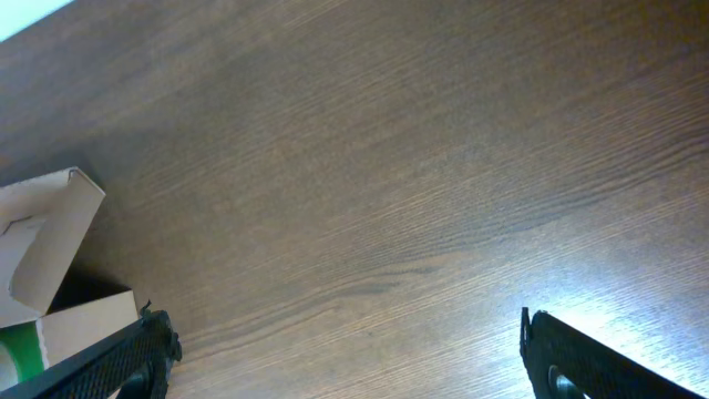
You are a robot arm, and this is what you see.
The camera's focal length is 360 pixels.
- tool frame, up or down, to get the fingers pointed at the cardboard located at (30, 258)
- To aim directly at the cardboard located at (30, 258), the end effector must shift, in its own frame, down.
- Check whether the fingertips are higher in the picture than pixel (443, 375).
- Yes.
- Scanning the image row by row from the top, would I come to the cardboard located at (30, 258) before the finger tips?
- Yes.
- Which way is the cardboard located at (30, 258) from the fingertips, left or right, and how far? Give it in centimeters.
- With respect to the gripper tips, the lateral displacement of the cardboard located at (30, 258) is 25.7 cm to the left.
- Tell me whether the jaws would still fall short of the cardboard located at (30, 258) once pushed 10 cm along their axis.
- Yes.
